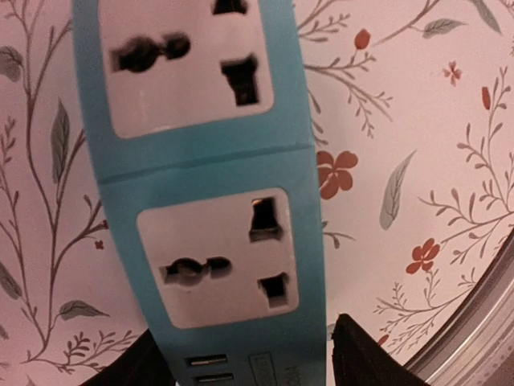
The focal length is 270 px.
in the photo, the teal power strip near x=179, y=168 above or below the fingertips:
above
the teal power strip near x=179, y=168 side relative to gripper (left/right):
left
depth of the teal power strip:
5 cm
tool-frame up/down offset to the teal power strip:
up by 7 cm
